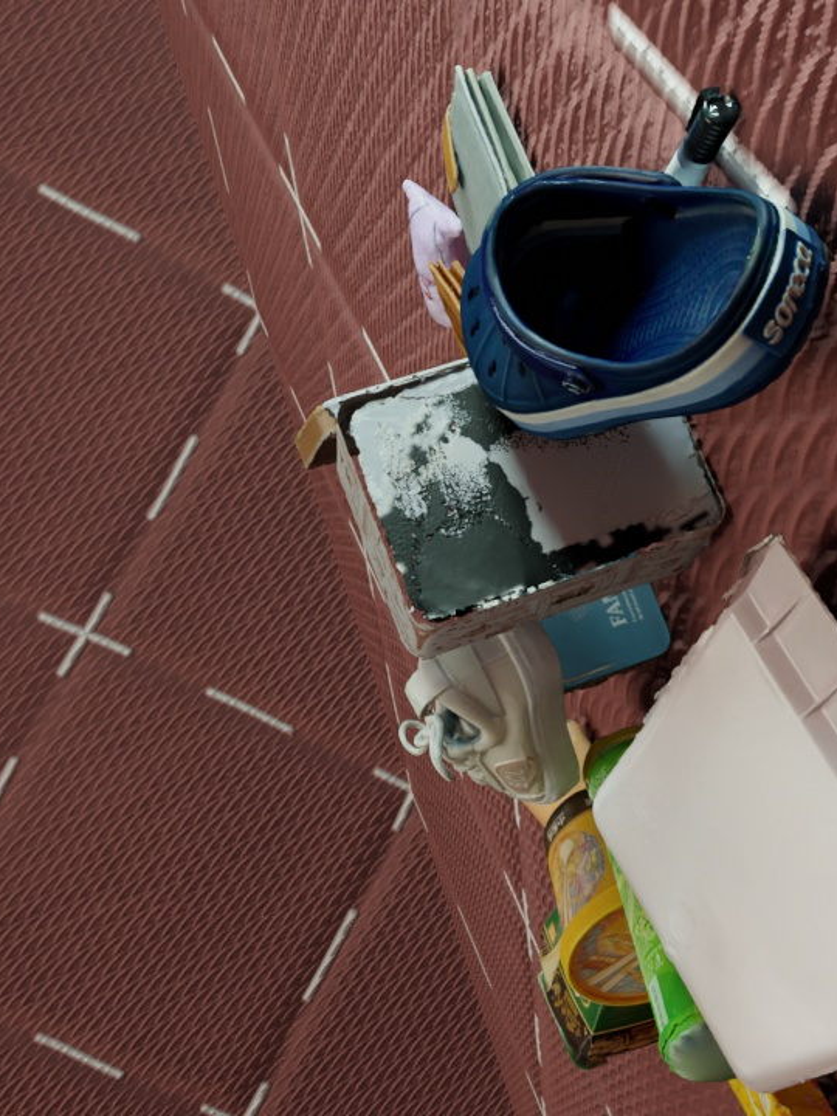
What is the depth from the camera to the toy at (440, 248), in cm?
105.9
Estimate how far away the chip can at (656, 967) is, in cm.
84.6
